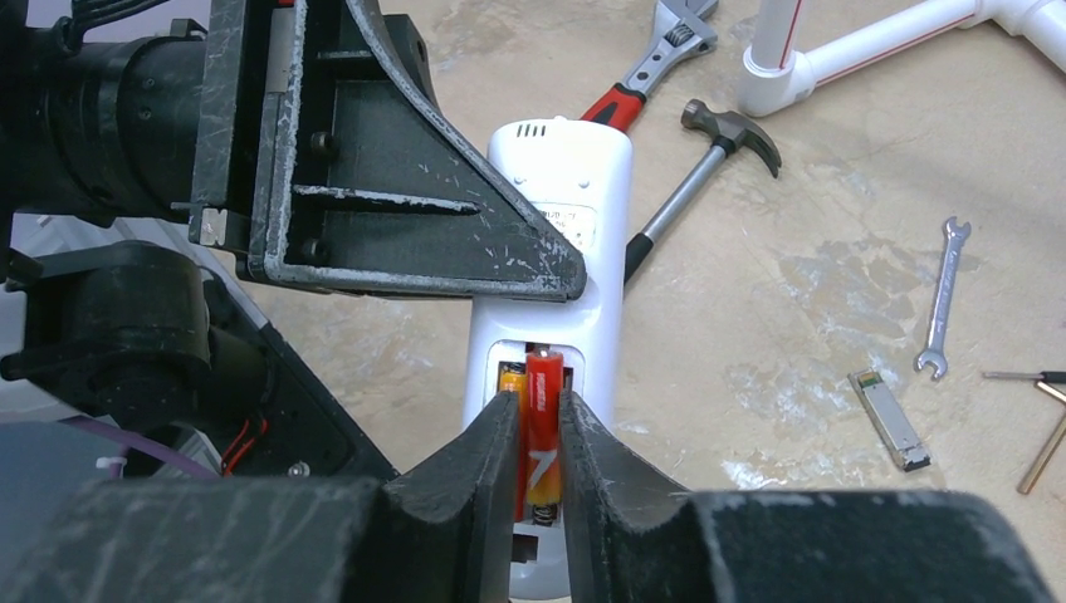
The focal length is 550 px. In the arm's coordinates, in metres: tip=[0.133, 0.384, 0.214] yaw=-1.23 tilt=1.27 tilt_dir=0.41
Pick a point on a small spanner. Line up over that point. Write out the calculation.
Small spanner: pixel (957, 233)
Where the gripper would land: (536, 405)
Offset right in the image ~ 0.227 m
Offset up in the image ~ 0.150 m
Image right, in the arm's axes = (cos(yaw), sin(yaw)) = (cos(-1.23), sin(-1.23)) = (0.334, -0.942)
Image up, in the arm's axes = (-sin(yaw), cos(yaw)) = (0.942, 0.334)
Move = offset right * image right + offset up * image up = 0.227 * (0.334, -0.942) + 0.150 * (0.942, 0.334) = (0.217, -0.164) m
New position = tip + move = (0.133, 0.384) + (0.217, -0.164) = (0.350, 0.220) m
Distance to move = sqrt(0.217**2 + (-0.164)**2) = 0.272 m
Lined up to begin with (within 0.02 m)? 0.272 >= 0.02, so no
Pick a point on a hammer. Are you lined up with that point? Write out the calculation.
Hammer: pixel (734, 132)
Where the gripper would land: (536, 405)
Offset right in the image ~ 0.103 m
Offset up in the image ~ 0.235 m
Image right, in the arm's axes = (cos(yaw), sin(yaw)) = (cos(-1.23), sin(-1.23)) = (0.334, -0.942)
Image up, in the arm's axes = (-sin(yaw), cos(yaw)) = (0.942, 0.334)
Move = offset right * image right + offset up * image up = 0.103 * (0.334, -0.942) + 0.235 * (0.942, 0.334) = (0.256, -0.019) m
New position = tip + move = (0.133, 0.384) + (0.256, -0.019) = (0.389, 0.365) m
Distance to move = sqrt(0.256**2 + (-0.019)**2) = 0.257 m
Lined up (within 0.02 m)? 0.257 >= 0.02, so no
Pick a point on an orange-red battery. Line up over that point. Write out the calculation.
Orange-red battery: pixel (542, 358)
Where the gripper would land: (536, 405)
Offset right in the image ~ 0.002 m
Offset up in the image ~ 0.013 m
Image right, in the arm's axes = (cos(yaw), sin(yaw)) = (cos(-1.23), sin(-1.23)) = (0.334, -0.942)
Image up, in the arm's axes = (-sin(yaw), cos(yaw)) = (0.942, 0.334)
Move = offset right * image right + offset up * image up = 0.002 * (0.334, -0.942) + 0.013 * (0.942, 0.334) = (0.013, 0.002) m
New position = tip + move = (0.133, 0.384) + (0.013, 0.002) = (0.146, 0.386) m
Distance to move = sqrt(0.013**2 + 0.002**2) = 0.013 m
Lined up to begin with (within 0.02 m)? 0.013 < 0.02, so yes
